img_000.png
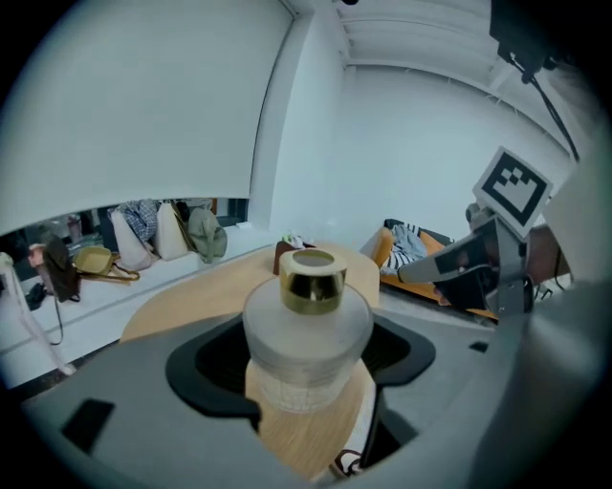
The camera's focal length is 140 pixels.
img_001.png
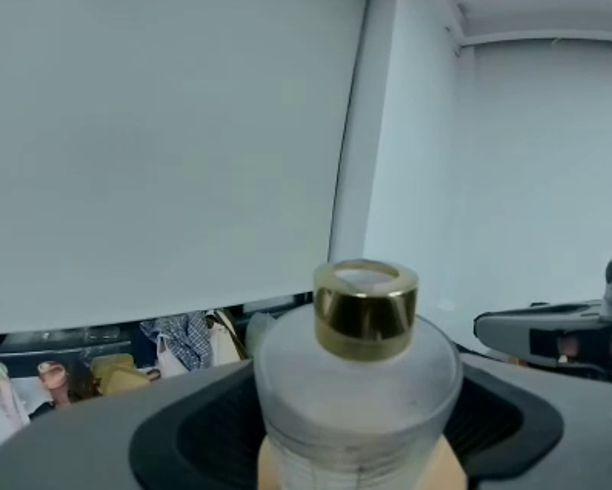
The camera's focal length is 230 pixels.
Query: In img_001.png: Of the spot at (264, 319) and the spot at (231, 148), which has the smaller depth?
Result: the spot at (231, 148)
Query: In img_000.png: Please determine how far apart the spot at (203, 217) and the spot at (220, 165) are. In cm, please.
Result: ~35.9 cm
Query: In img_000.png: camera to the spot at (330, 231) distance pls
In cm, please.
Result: ~199.0 cm
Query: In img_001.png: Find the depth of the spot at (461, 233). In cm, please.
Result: ~162.6 cm
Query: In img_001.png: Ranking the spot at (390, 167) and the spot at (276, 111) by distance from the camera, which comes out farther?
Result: the spot at (390, 167)
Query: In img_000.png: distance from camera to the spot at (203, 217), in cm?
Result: ~64.9 cm
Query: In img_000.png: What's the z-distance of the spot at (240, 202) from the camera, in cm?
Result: ~112.3 cm
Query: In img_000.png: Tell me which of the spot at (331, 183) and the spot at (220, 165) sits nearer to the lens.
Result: the spot at (220, 165)
